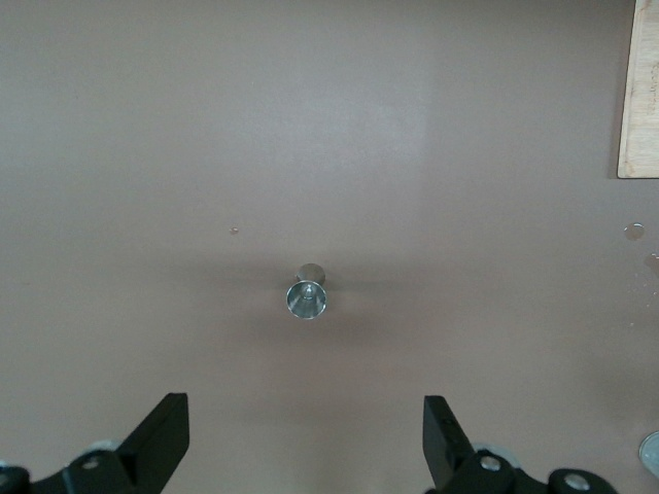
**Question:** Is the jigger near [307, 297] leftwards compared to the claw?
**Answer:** Yes.

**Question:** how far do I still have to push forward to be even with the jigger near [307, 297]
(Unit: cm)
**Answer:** 31.8 centimeters.

